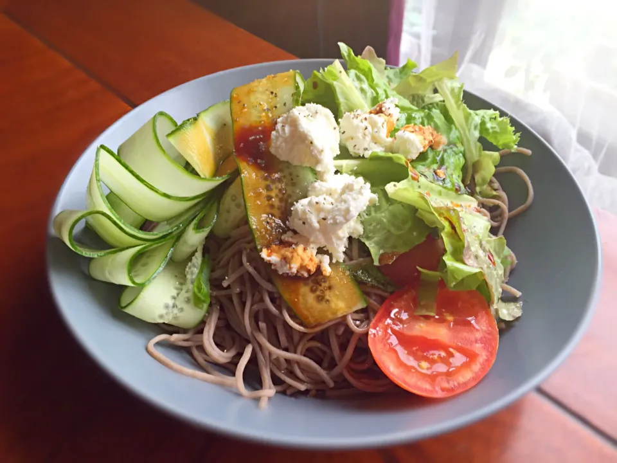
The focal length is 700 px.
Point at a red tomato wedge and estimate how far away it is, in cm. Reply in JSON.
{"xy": [435, 342], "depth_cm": 30.0}
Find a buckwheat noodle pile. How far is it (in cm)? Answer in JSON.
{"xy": [278, 332], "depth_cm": 32.5}
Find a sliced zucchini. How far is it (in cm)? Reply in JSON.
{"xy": [281, 196], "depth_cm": 32.4}
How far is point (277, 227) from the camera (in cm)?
32.0
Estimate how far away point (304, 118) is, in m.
0.32
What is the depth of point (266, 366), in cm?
31.5
